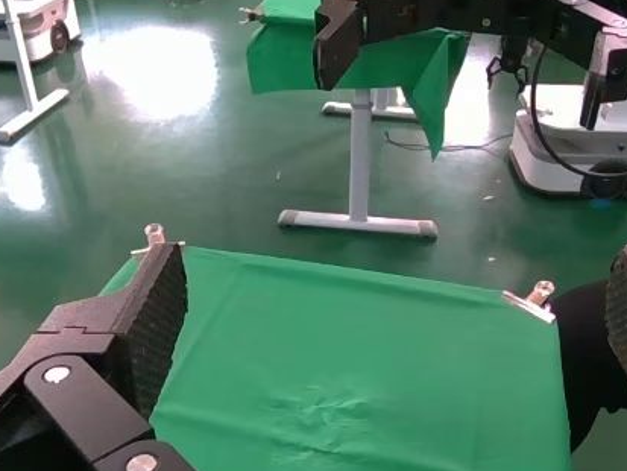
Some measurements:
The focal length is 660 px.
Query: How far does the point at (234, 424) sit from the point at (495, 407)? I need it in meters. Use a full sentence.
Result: The estimated distance from the point at (234, 424) to the point at (495, 407) is 0.29m.
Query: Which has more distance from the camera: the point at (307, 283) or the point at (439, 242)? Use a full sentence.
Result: In this photo, of the point at (439, 242) and the point at (307, 283), the more distant one is the point at (439, 242).
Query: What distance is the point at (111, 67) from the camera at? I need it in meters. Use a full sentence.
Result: In this image, the depth of the point at (111, 67) is roughly 3.96m.
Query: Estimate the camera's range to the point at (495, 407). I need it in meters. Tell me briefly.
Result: The depth of the point at (495, 407) is 0.72m.
